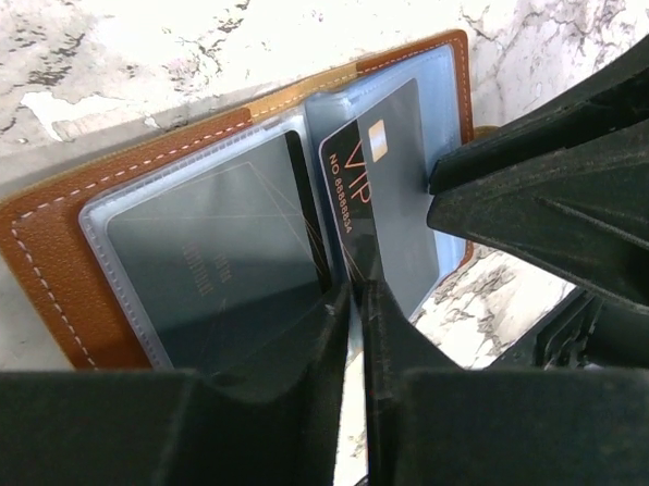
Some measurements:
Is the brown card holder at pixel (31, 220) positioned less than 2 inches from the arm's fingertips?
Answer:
No
